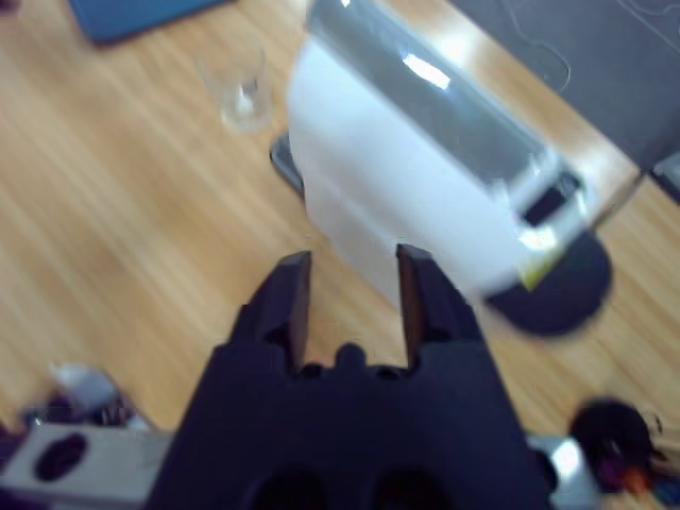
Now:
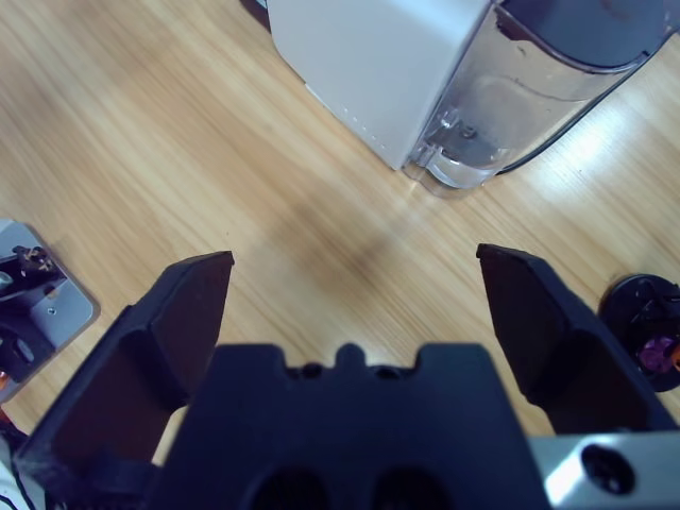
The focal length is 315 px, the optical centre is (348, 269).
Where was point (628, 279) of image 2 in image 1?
[593, 406]
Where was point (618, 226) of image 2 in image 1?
[585, 356]
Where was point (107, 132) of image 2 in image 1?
[168, 287]
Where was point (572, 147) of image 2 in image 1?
hidden
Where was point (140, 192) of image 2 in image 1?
[196, 340]
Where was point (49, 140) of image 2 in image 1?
[117, 294]
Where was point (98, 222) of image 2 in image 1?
[161, 367]
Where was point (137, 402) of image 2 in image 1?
on the gripper
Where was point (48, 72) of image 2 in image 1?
[112, 231]
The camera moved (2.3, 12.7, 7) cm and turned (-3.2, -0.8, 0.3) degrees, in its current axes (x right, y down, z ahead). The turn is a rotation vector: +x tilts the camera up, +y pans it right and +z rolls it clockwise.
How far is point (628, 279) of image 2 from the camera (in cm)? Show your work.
Same point in image 1: (593, 406)
Lens distortion: small
Corrected for the turn = (593, 406) rotated by (3.2, 0.8, -0.3) degrees = (595, 386)
Disparity in y = 386 - 279 = 107 px
Pixels from centre = 386 - 269 = 117 px
Depth = (focal length × move down - pixels from centre × move ahead) / disparity = (315 × 12.7 - 117 × 7) / 107 = (4000.5 - 819) / 107 = 3181.5 / 107 = 29.7 cm
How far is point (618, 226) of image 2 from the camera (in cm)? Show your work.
Same point in image 1: (585, 356)
Lens distortion: small
Corrected for the turn = (585, 356) rotated by (3.2, 0.8, -0.3) degrees = (589, 337)
Disparity in y = 337 - 226 = 111 px
Pixels from centre = 337 - 269 = 68 px
Depth = (focal length × move down - pixels from centre × move ahead) / disparity = (315 × 12.7 - 68 × 7) / 111 = (4000.5 - 476) / 111 = 3524.5 / 111 = 31.8 cm
